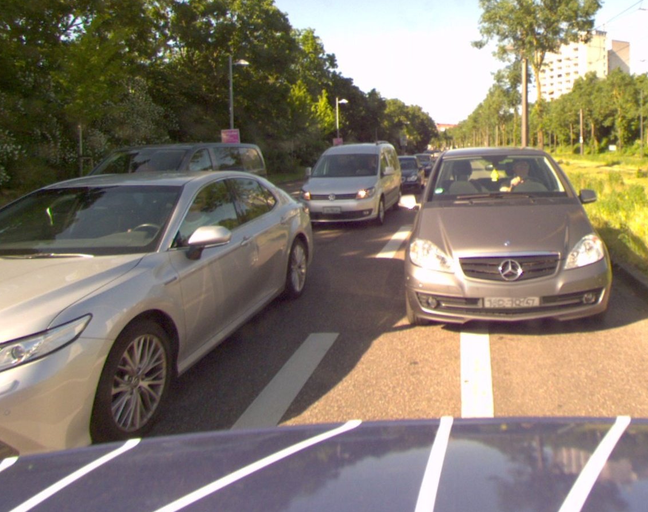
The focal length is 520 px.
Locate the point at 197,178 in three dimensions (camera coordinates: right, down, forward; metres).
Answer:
(-2.19, -1.48, 10.35)

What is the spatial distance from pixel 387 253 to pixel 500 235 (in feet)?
14.7

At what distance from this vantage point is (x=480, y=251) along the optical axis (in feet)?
13.8

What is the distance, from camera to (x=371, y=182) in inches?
442

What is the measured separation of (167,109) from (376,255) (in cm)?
2316

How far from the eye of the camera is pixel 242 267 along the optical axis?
469cm

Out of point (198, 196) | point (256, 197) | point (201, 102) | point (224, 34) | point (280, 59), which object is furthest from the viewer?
point (201, 102)

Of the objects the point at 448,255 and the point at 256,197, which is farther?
the point at 256,197

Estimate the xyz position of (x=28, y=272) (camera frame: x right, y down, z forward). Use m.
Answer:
(-1.81, 0.05, 3.99)

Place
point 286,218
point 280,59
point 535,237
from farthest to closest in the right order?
point 280,59
point 286,218
point 535,237

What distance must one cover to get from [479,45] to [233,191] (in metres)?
17.0

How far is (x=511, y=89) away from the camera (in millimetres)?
27681

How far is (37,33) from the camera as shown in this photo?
21757 millimetres

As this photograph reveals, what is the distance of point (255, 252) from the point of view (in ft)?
16.3

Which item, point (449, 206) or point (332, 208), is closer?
point (449, 206)

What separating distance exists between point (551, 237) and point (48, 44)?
23621 millimetres

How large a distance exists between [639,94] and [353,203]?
4348 cm

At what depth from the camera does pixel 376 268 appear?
7829 millimetres

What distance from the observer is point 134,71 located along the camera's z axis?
84.8ft

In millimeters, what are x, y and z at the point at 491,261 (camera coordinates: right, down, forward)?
(1349, 63, 4070)

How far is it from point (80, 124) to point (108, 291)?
21.9 m

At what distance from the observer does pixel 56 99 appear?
67.0 feet
